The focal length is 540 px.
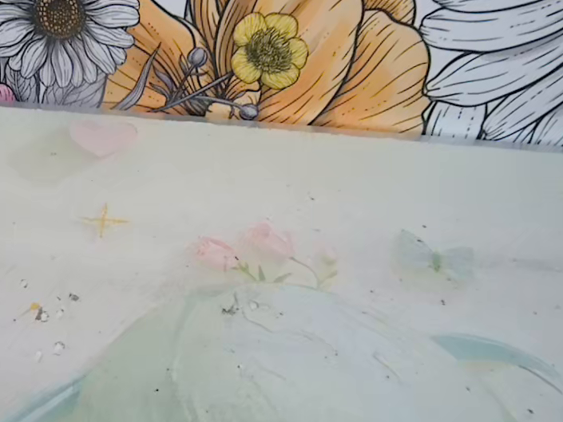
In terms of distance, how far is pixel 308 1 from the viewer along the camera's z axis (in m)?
0.430

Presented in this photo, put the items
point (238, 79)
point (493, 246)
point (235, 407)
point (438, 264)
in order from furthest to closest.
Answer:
point (238, 79) > point (493, 246) > point (438, 264) > point (235, 407)

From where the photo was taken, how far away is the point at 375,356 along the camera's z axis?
28.9cm

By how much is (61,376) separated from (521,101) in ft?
1.381

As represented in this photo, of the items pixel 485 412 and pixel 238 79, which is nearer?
pixel 485 412

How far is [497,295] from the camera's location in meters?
0.346

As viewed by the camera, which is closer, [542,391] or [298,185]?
[542,391]

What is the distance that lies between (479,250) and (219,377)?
0.634 ft

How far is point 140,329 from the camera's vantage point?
26.3cm

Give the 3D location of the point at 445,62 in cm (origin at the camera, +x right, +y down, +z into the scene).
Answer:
(11.6, -10.6, 47.6)

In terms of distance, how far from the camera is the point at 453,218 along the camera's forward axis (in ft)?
1.299

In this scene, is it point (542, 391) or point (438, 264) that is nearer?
point (542, 391)

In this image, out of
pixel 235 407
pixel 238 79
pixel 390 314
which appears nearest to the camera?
pixel 235 407

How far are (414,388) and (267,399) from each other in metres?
0.072

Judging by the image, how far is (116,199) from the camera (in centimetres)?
33.7

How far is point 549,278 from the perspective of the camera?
0.367 m

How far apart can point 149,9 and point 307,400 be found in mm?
299

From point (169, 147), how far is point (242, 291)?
0.140 metres

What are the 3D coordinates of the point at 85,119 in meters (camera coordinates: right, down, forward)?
(-0.153, -0.068, 0.400)

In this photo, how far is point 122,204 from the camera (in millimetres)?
333

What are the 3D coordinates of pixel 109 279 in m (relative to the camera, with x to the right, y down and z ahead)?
(-0.095, 0.035, 0.283)

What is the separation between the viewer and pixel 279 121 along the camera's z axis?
1.588 ft

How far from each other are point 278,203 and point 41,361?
7.40 inches
